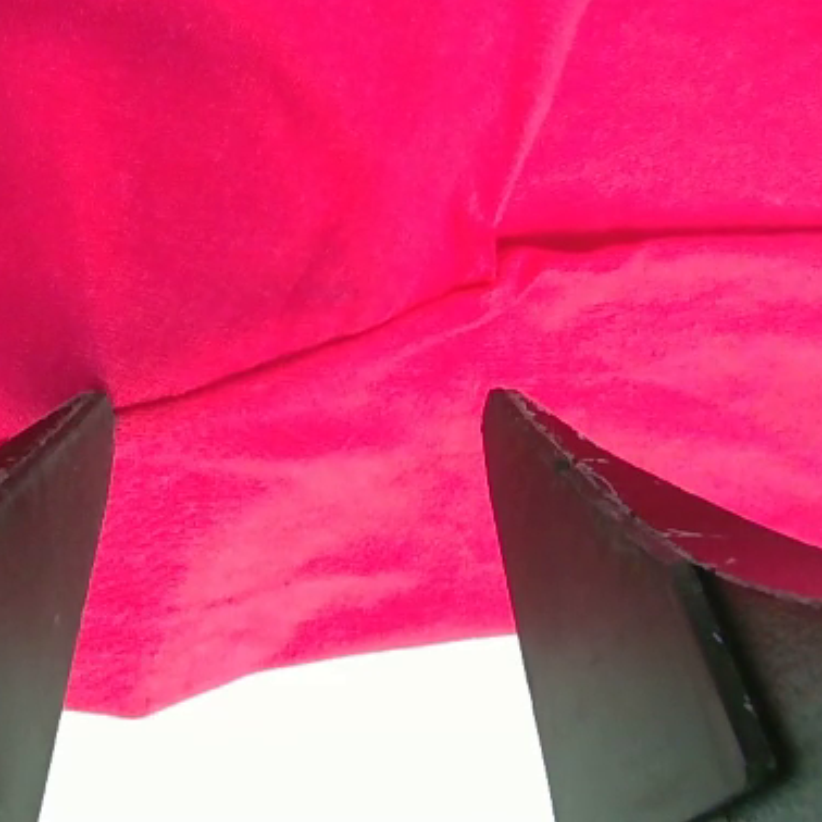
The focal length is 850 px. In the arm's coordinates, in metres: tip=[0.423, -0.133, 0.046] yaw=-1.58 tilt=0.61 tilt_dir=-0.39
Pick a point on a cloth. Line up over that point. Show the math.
Cloth: at (294, 116)
Spot straight below the gripper: (270, 367)
Error right in the picture ≈ 0.006 m
Error up in the picture ≈ 0.049 m
Picture right, in the arm's axes = (cos(yaw), sin(yaw)) = (cos(-1.58), sin(-1.58)) = (-0.009, -1.000)
Picture up, in the arm's axes = (-sin(yaw), cos(yaw)) = (1.000, -0.009)
Move = error right × picture right + error up × picture up = 0.006 × (-0.009, -1.000) + 0.049 × (1.000, -0.009) = (0.049, -0.006) m
Target = tip + move = (0.423, -0.133) + (0.049, -0.006) = (0.472, -0.139) m
Distance to move = √(0.049² + (-0.006)²) = 0.049 m
Lined up before moving (within 0.02 m)? 0.049 ≥ 0.02, so no
